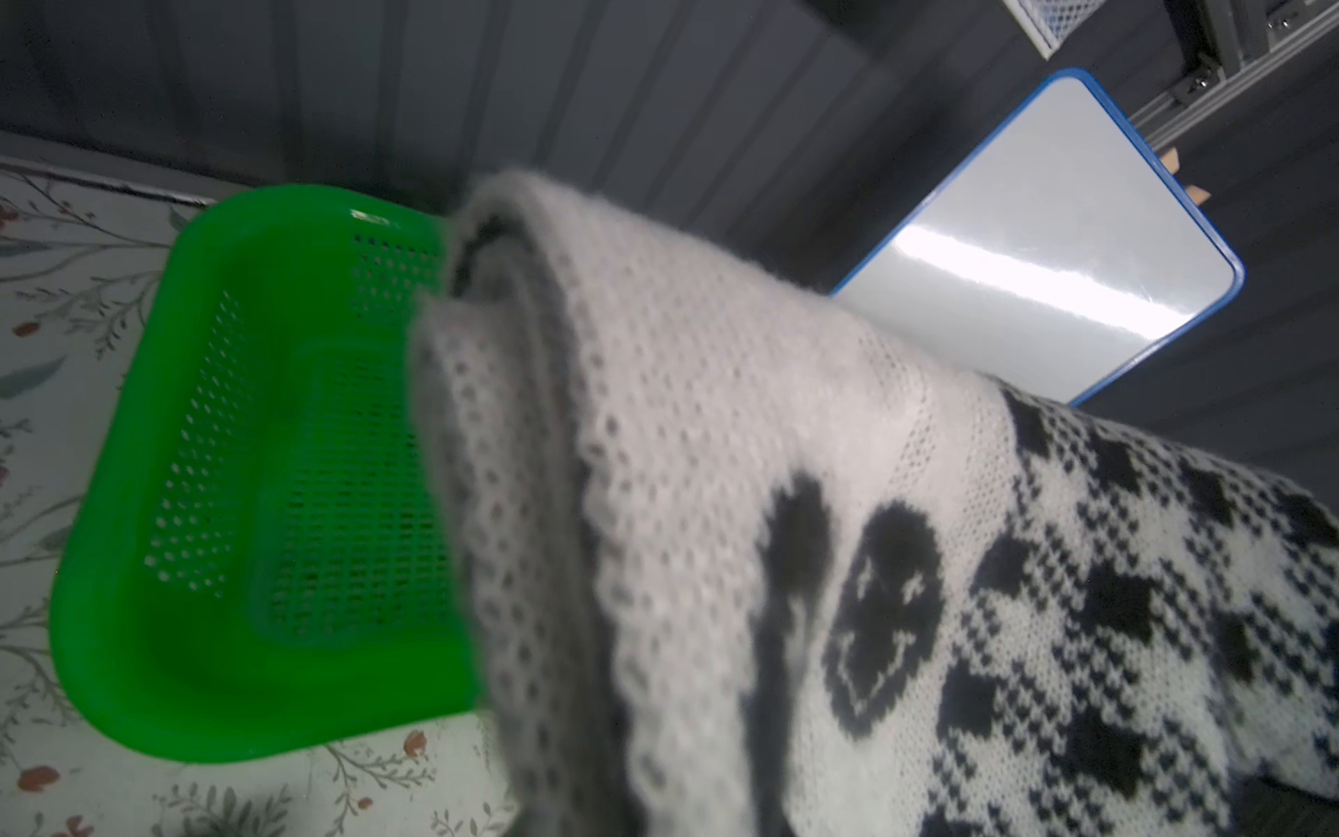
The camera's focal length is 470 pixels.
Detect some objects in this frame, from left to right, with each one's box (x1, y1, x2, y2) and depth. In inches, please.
green plastic basket: [51, 186, 476, 762]; 10.0 in
whiteboard with blue frame: [833, 70, 1244, 403]; 14.2 in

